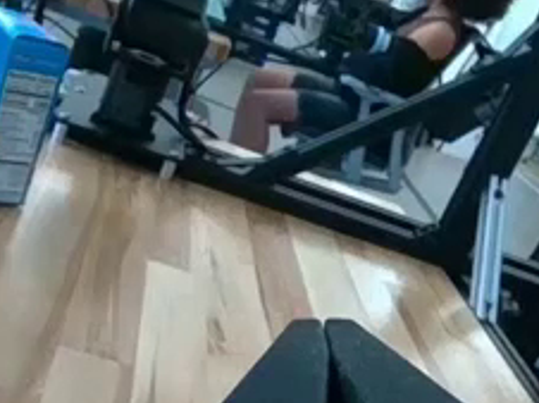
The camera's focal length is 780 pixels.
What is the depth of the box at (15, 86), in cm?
53.9
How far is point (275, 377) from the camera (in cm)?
8.4
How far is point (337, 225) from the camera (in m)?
0.796
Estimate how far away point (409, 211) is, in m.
0.870
